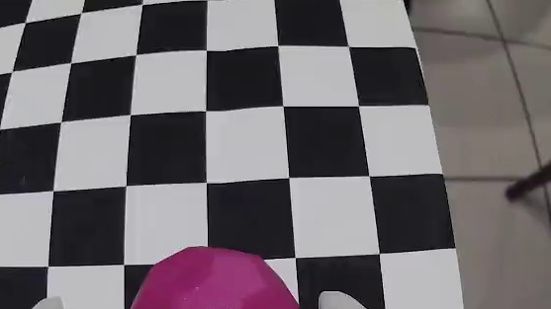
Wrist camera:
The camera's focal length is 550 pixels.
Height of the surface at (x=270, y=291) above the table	28 mm
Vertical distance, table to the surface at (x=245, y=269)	28 mm
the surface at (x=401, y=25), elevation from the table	0 mm
